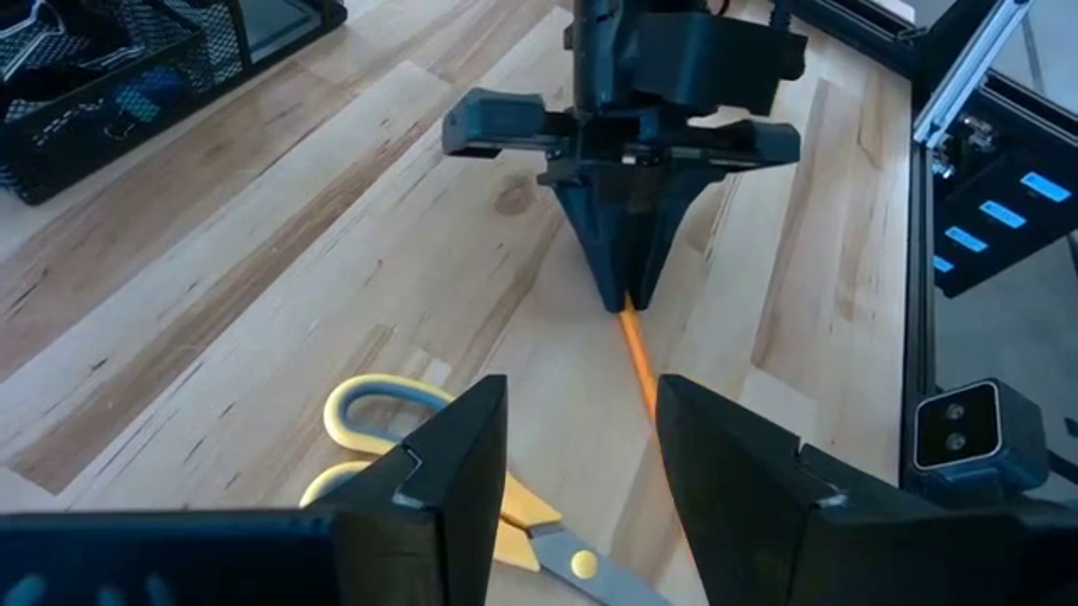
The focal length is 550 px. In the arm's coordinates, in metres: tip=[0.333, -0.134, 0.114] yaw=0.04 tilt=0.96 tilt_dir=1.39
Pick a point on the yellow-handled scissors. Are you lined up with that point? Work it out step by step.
Yellow-handled scissors: pixel (536, 546)
Where the gripper would land if lowered vertically: (466, 537)
Gap right in the picture: about 0.027 m
Gap up in the picture: about -0.004 m
Picture right, in the arm's axes = (cos(yaw), sin(yaw)) = (cos(0.04), sin(0.04)) = (0.999, 0.040)
Picture up, in the arm's axes = (-sin(yaw), cos(yaw)) = (-0.040, 0.999)
Move = gap right * picture right + gap up * picture up = 0.027 * (0.999, 0.040) + (-0.004) * (-0.040, 0.999) = (0.027, -0.003) m
New position = tip + move = (0.333, -0.134) + (0.027, -0.003) = (0.360, -0.137) m
Length of the move = sqrt(0.027^2 + (-0.003)^2) = 0.027 m
Lined up (within 0.02 m)? 0.027 >= 0.02, so no
